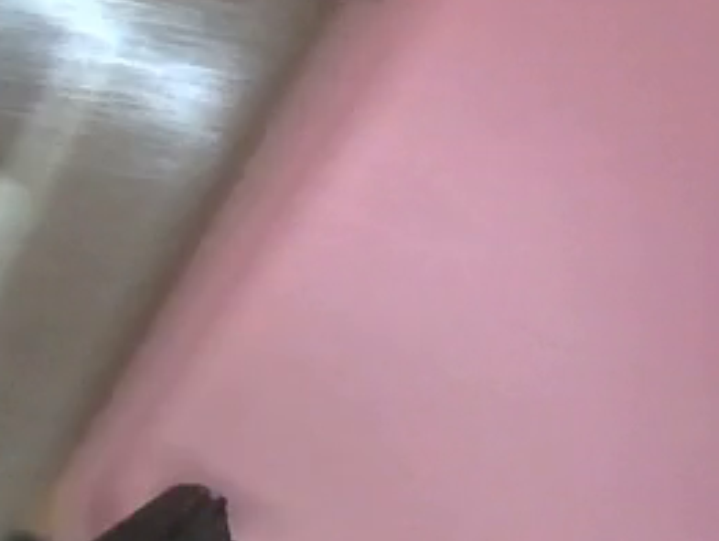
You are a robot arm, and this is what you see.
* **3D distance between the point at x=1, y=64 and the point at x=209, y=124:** 0.034 m
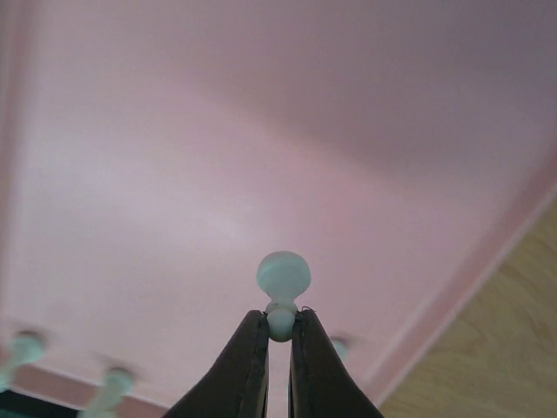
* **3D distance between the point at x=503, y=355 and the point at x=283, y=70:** 0.197 m
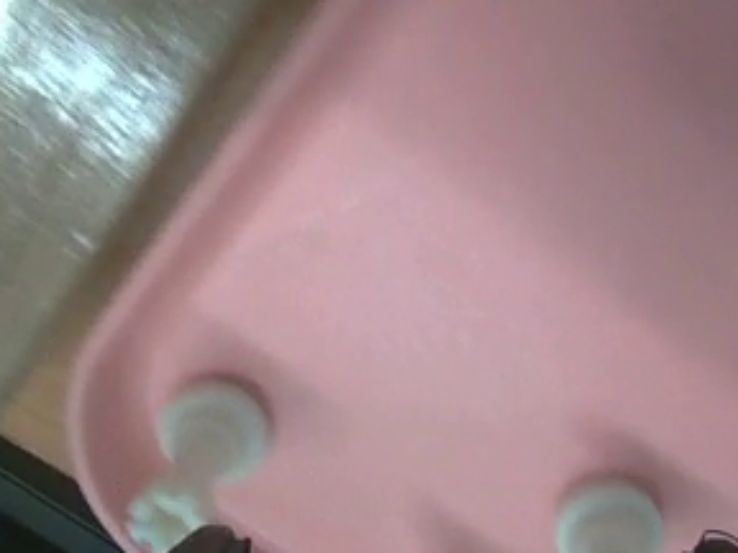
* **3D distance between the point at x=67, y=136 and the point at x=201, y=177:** 0.019 m
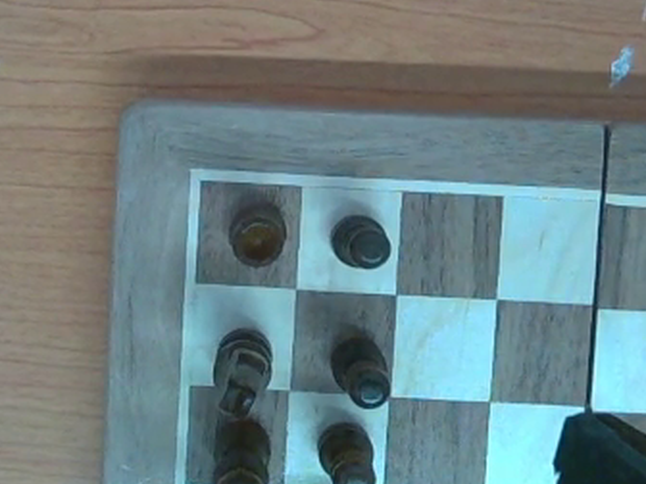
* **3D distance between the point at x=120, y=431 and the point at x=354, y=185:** 0.102 m
